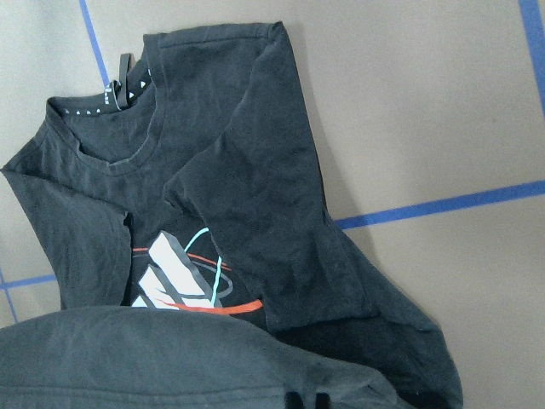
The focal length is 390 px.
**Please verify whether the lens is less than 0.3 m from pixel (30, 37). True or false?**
False

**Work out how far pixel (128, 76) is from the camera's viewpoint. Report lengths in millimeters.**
423 mm

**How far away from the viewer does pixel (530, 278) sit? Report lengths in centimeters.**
28.1 cm

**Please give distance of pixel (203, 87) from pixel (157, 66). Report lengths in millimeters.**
60 mm

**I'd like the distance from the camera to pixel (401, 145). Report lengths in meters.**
0.306 m

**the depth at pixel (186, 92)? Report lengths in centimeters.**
38.6 cm

